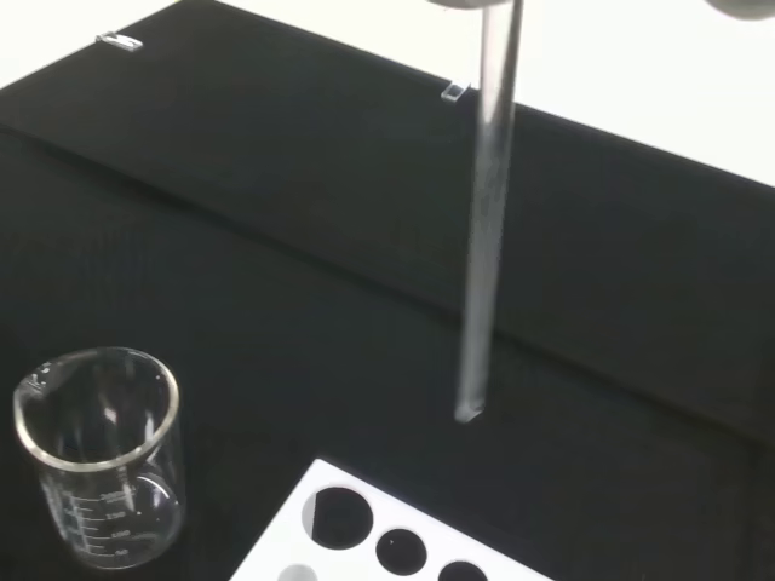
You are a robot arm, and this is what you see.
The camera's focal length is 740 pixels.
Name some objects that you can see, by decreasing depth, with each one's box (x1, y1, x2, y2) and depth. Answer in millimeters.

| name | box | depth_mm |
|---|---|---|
| glass beaker | [13, 347, 185, 569] | 373 |
| white rack with holes | [232, 460, 547, 581] | 318 |

